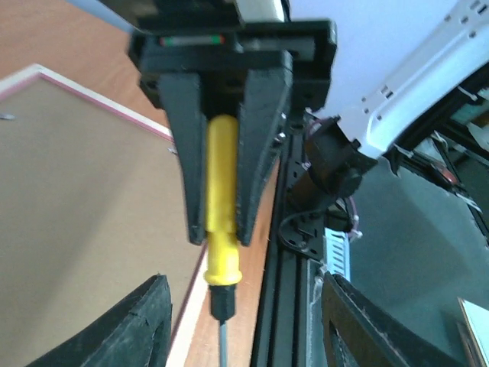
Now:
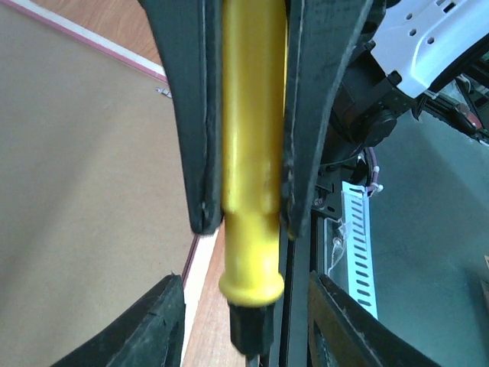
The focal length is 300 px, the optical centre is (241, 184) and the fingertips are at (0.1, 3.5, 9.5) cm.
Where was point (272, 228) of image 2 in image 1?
[232, 240]
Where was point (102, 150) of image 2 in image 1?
[121, 197]
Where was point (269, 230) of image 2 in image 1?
[230, 241]
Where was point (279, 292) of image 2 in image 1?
[238, 279]
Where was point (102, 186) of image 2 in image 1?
[120, 226]
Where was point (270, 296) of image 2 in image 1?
[231, 281]
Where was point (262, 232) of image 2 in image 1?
[226, 242]
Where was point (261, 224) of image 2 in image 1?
[226, 237]
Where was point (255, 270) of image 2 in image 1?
[222, 264]
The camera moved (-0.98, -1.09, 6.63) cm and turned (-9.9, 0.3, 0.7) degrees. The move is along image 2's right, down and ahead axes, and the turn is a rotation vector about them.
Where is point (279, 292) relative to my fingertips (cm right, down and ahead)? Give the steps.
Match in image 1: (238, 279)
Lens distortion: small
With the camera's turn undone = (238, 279) rotated by (9.9, -0.3, -0.7) degrees = (237, 224)
Shift in y = 224 - 292 = -68 px
Pixels from centre = 224 - 184 = 40 px
Depth = (focal length * move down - pixels from centre * move ahead) / shift = (300 * (-1.09) - 40 * 6.63) / (-68) = (-327 - 265.2) / (-68) = -592.2 / (-68) = 8.7 cm
Right of the camera = (x - centre x) * depth / focal length = (279 - 241) * 8.7 / 300 = 1.1 cm
Down from the camera = (y - centre y) * depth / focal length = (292 - 184) * 8.7 / 300 = 3.1 cm
From the fingertips = (right, down, depth) - fingertips = (1.1, 3.1, 8.7) - (0.1, 3.5, 9.5) = (1.0, -0.4, -0.8) cm
Between the fingers? yes
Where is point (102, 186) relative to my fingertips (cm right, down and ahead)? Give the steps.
Match in image 1: (120, 226)
Lens distortion: small
With the camera's turn undone = (120, 226) rotated by (9.9, -0.3, -0.7) degrees = (120, 175)
Shift in x = 120 - 102 = 18 px
Pixels from centre = 120 - 241 = -121 px
Depth = (focal length * move right - pixels from centre * move ahead) / shift = (300 * (-0.98) - (-121) * 6.63) / 18 = (-294 - (-802.23)) / 18 = 508.23 / 18 = 28.2 cm
Right of the camera: about -13.3 cm
Down from the camera: about 0.2 cm
From the fingertips = (right, down, depth) - fingertips = (-13.3, 0.2, 28.2) - (0.1, 3.5, 9.5) = (-13.4, -3.3, 18.7) cm
Between the fingers? no
